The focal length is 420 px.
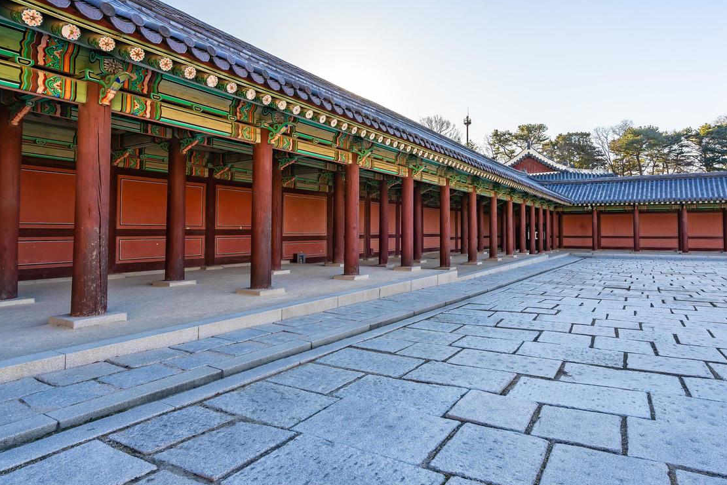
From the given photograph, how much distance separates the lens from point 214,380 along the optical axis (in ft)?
11.5

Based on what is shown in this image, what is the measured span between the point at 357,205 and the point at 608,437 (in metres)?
6.36

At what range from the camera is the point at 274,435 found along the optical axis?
8.61ft

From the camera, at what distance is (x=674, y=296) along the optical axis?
24.2ft

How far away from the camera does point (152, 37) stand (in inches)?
152

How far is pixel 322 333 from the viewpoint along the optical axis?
4730 millimetres

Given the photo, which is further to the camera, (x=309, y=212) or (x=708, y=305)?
(x=309, y=212)

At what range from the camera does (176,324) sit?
15.1 ft

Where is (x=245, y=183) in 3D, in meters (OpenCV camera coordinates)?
(-3.03, -1.58, 11.29)

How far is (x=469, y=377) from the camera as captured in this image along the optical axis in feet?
11.4

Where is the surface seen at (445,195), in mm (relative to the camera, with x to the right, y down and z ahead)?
(2259, -1297, 11312)

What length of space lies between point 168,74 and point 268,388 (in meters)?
3.87

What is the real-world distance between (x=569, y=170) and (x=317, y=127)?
2656 centimetres

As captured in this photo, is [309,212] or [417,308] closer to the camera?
[417,308]

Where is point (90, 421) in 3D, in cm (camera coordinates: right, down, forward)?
(-165, 108, 284)

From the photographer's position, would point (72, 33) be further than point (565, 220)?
No

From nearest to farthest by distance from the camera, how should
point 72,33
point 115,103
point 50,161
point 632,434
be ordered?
point 632,434
point 72,33
point 115,103
point 50,161

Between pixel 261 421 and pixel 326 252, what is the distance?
35.7ft

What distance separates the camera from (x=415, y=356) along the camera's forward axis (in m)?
4.08

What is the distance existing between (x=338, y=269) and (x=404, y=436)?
798 cm

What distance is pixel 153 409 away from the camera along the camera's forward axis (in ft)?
9.86

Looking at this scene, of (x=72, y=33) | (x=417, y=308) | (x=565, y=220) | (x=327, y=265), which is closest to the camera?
(x=72, y=33)

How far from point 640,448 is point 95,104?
543 cm
